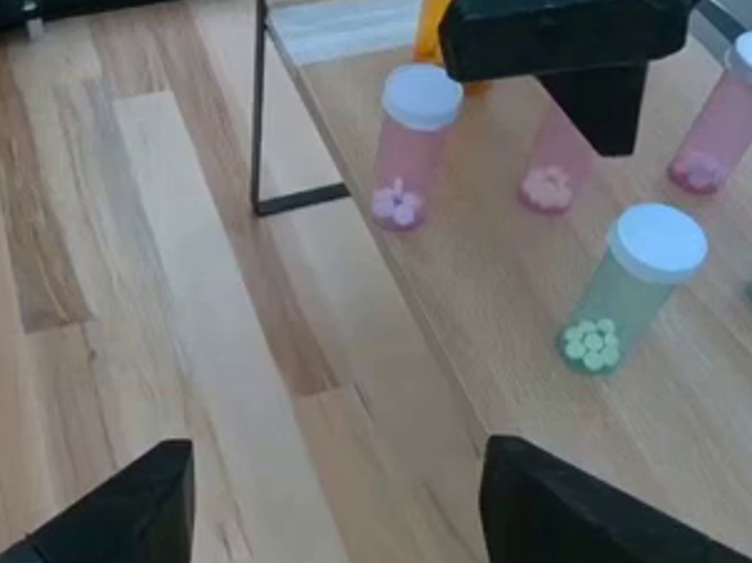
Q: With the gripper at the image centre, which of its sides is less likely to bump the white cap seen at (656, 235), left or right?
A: Left
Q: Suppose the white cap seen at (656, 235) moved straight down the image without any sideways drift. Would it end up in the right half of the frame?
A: Yes
